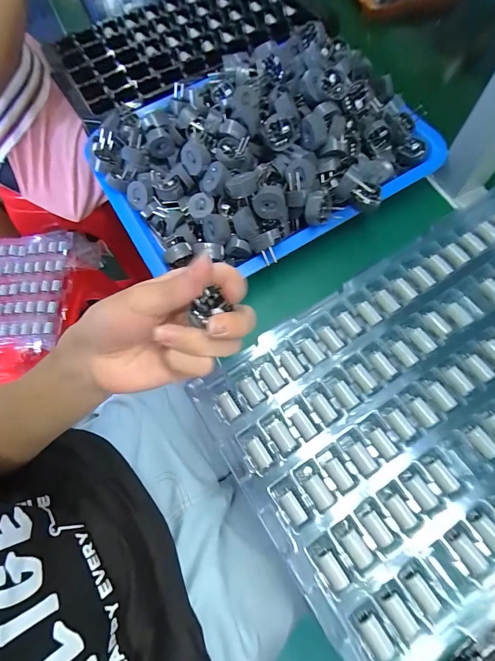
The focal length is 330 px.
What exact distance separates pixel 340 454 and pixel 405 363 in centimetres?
9.0

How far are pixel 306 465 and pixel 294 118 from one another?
315 mm

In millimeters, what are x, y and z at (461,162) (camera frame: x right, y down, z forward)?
(213, -166, 326)

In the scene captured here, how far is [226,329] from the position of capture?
0.189 m

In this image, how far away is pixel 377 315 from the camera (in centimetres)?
27.6

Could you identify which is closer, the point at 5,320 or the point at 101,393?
the point at 101,393

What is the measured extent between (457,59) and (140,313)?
0.788m

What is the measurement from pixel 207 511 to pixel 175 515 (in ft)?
0.116

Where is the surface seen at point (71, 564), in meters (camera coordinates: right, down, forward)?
(-0.144, 0.191, 0.265)

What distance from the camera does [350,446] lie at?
240 millimetres

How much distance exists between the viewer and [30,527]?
24.9 centimetres

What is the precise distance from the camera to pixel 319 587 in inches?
8.27

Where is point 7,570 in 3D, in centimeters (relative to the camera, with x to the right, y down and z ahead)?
(-16.7, 16.7, 22.5)

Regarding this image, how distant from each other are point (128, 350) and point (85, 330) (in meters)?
0.031

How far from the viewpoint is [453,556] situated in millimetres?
213

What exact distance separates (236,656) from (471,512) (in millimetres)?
258

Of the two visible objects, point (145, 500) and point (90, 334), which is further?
point (145, 500)

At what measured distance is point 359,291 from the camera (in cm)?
28.8

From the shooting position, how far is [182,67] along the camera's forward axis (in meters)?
0.432

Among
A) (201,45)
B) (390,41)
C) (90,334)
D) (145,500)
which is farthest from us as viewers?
(390,41)

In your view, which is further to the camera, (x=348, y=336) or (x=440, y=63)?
(x=440, y=63)

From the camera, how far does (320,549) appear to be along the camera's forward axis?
218 millimetres

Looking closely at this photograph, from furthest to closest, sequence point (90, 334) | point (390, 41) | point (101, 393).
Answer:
point (390, 41) → point (101, 393) → point (90, 334)
